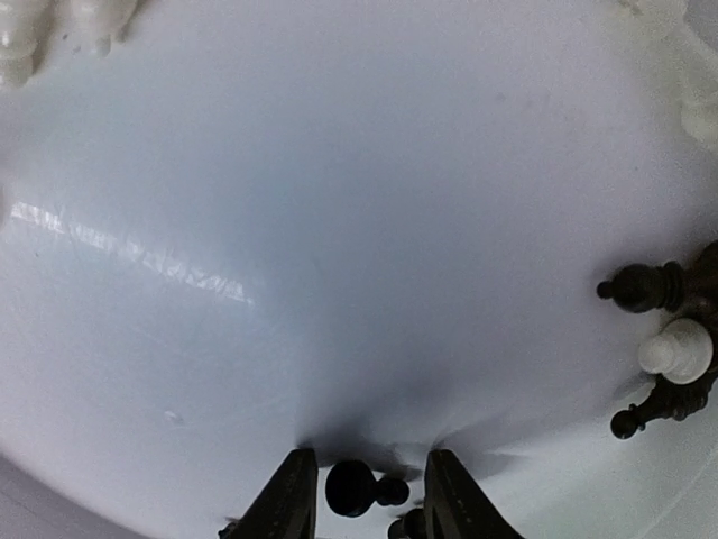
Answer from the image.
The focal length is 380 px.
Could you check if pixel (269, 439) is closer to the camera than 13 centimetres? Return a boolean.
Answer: True
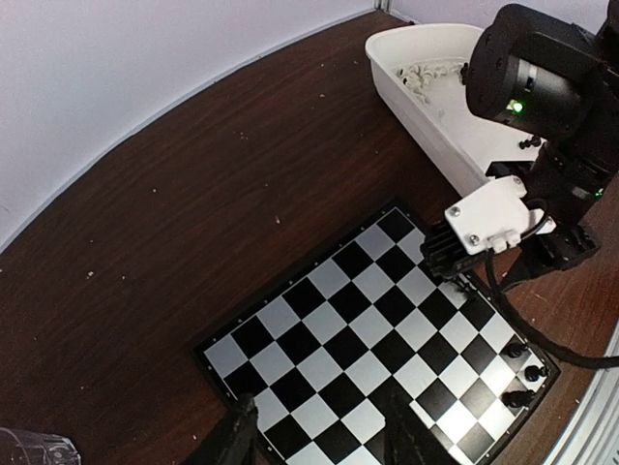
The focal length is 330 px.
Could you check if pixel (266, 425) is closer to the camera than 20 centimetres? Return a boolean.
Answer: False
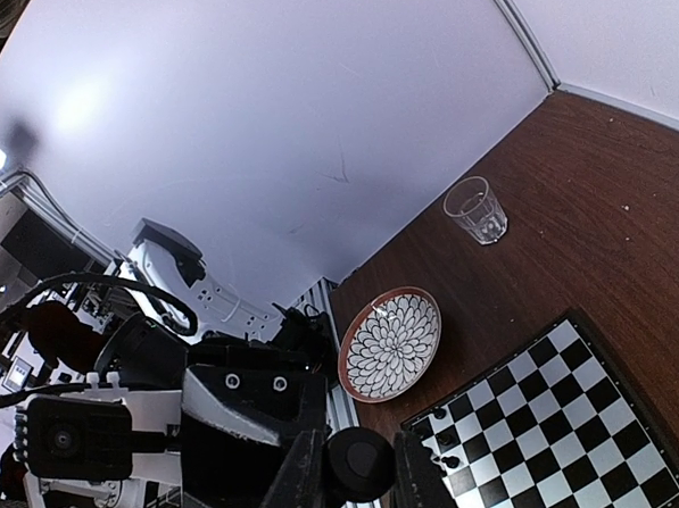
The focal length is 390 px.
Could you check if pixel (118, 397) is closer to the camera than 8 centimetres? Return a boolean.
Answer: False
